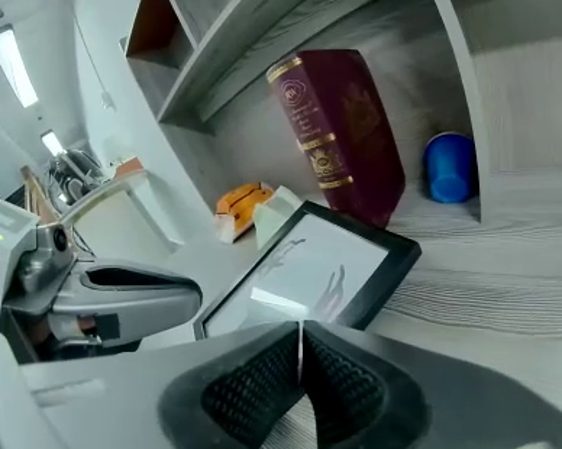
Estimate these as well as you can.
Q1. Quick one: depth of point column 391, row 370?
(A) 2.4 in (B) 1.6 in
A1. A

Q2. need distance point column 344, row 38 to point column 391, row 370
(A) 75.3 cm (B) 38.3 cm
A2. B

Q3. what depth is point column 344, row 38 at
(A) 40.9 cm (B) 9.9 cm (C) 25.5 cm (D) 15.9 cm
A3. C

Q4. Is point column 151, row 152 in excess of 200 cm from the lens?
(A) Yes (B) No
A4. B

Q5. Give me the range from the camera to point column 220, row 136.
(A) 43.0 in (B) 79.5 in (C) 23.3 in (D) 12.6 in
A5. C

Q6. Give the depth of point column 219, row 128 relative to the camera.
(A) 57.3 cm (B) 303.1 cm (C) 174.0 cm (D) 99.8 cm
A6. A

